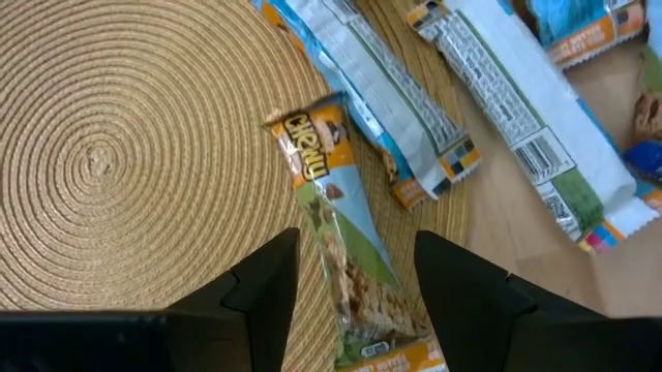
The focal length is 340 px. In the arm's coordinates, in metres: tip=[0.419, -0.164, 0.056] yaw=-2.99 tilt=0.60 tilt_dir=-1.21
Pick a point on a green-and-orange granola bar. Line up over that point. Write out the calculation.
Green-and-orange granola bar: pixel (347, 240)
Spot straight below the gripper: (368, 252)
Error right in the picture: about -0.008 m
Error up in the picture: about 0.005 m
Picture right, in the arm's axes = (cos(yaw), sin(yaw)) = (cos(-2.99), sin(-2.99)) = (-0.989, -0.151)
Picture up, in the arm's axes = (-sin(yaw), cos(yaw)) = (0.151, -0.989)
Move = error right * picture right + error up * picture up = -0.008 * (-0.989, -0.151) + 0.005 * (0.151, -0.989) = (0.009, -0.004) m
New position = tip + move = (0.419, -0.164) + (0.009, -0.004) = (0.428, -0.168) m
Length of the move = sqrt(0.009^2 + (-0.004)^2) = 0.010 m
Lined up to begin with (within 0.02 m)? 0.010 < 0.02, so yes
